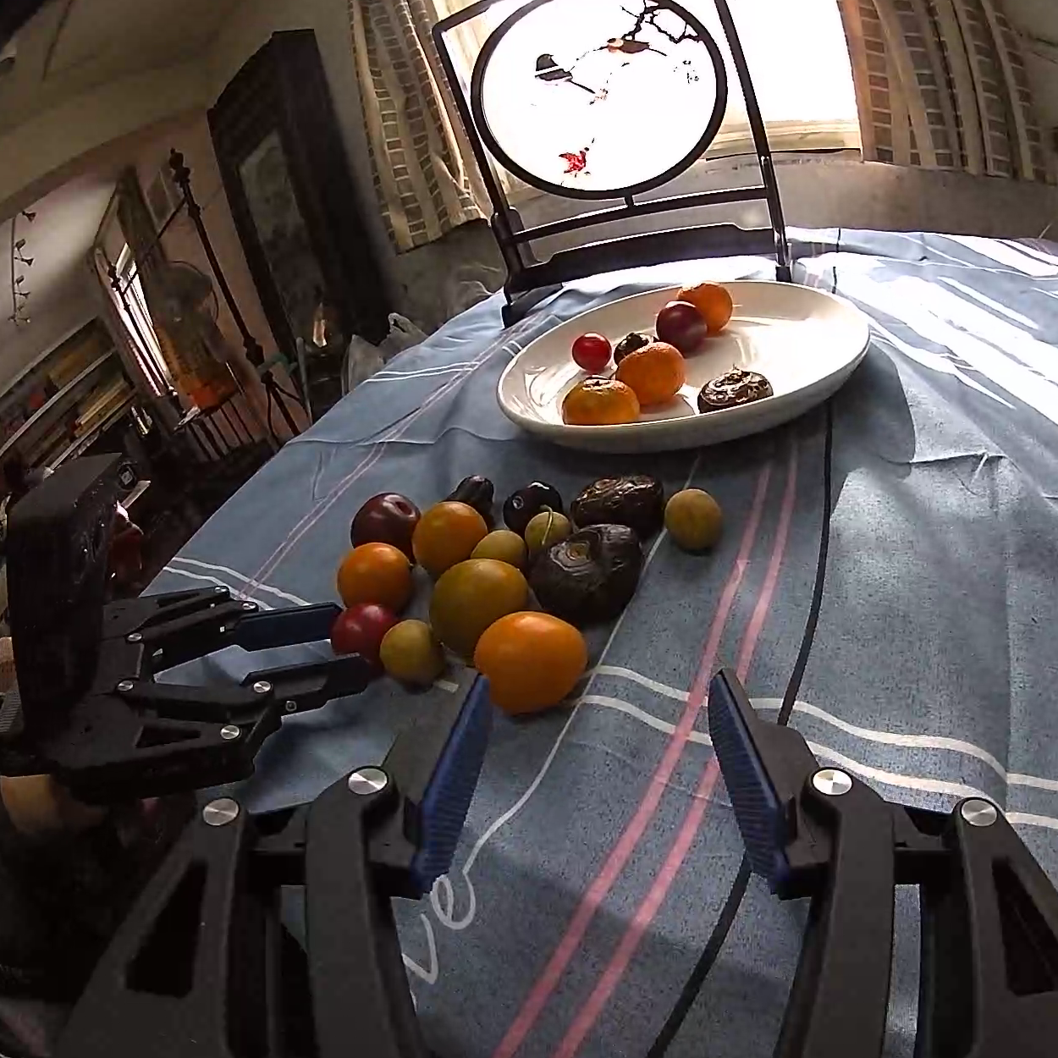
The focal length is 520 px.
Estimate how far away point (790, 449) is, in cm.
25.8
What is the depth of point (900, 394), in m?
0.26
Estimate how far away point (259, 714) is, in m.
0.15
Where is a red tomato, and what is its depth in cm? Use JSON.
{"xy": [363, 628], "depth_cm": 20.8}
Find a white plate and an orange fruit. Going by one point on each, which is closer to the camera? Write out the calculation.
White plate: at (684, 435), depth ≈ 24.9 cm
Orange fruit: at (530, 660), depth ≈ 16.7 cm
Comparison: 16.7 < 24.9
Answer: orange fruit
